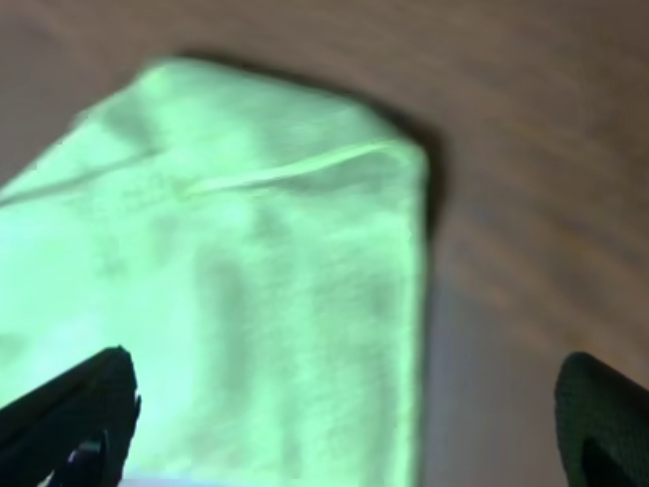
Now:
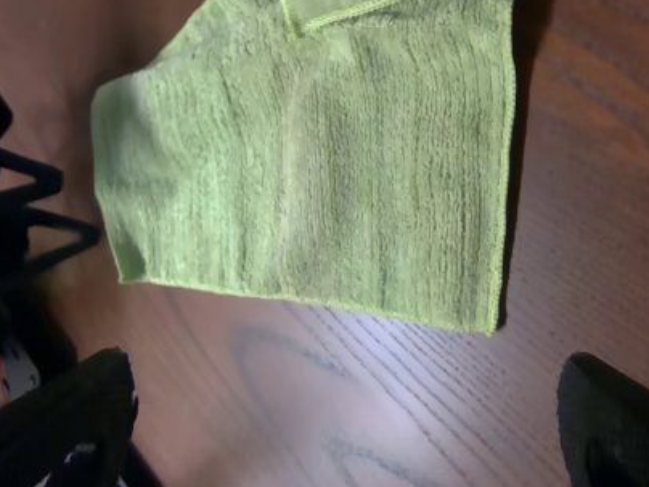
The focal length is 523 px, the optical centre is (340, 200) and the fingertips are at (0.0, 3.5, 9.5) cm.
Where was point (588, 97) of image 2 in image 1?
[488, 277]
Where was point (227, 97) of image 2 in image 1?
[100, 250]
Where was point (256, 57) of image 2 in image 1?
[137, 210]
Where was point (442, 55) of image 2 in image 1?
[346, 228]
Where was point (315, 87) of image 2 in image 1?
[207, 248]
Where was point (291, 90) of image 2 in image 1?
[179, 249]
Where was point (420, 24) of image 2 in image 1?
[322, 196]
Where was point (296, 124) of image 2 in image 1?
[185, 286]
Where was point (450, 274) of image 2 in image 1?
[362, 448]
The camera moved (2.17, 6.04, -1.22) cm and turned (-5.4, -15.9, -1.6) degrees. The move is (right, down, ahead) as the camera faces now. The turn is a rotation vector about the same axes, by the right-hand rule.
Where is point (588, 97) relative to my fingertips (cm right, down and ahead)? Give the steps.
In image 1: (488, 277)
Lens distortion: small
Without the rotation = (488, 277) rotated by (5.4, 15.9, 1.6) degrees = (658, 240)
Shift in y = 240 − 97 = 143 px
Pixels from centre = 240 − 200 = 40 px
Depth = (focal length × move down − pixels from centre × move ahead) ÷ shift = (523 × 6.04 − 40 × (-1.22)) ÷ 143 = (3158.92 − (-48.8)) ÷ 143 = 3207.72 ÷ 143 = 22.4 cm
Right of the camera = (x − centre x) × depth ÷ focal length = (588 − 340) × 22.4 ÷ 523 = 10.6 cm
Down from the camera = (y − centre y) × depth ÷ focal length = (97 − 200) × 22.4 ÷ 523 = -4.4 cm
From the fingertips = (right, down, depth) − fingertips = (10.6, -4.4, 22.4) − (0.0, 3.5, 9.5) = (10.6, -7.9, 12.9) cm
Between the fingers? no
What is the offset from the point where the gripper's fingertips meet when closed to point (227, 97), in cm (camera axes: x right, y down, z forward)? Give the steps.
In image 1: (100, 250)
Lens distortion: small
Without the rotation = (100, 250) rotated by (5.4, 15.9, 1.6) degrees = (260, 194)
Shift in y = 194 − 97 = 97 px
Pixels from centre = 194 − 200 = -6 px
Depth = (focal length × move down − pixels from centre × move ahead) ÷ shift = (523 × 6.04 − (-6) × (-1.22)) ÷ 97 = (3158.92 − 7.32) ÷ 97 = 3151.6 ÷ 97 = 32.5 cm
Right of the camera = (x − centre x) × depth ÷ focal length = (227 − 340) × 32.5 ÷ 523 = -7.0 cm
Down from the camera = (y − centre y) × depth ÷ focal length = (97 − 200) × 32.5 ÷ 523 = -6.4 cm
From the fingertips = (right, down, depth) − fingertips = (-7.0, -6.4, 32.5) − (0.0, 3.5, 9.5) = (-7.0, -9.9, 23.0) cm
Between the fingers? no
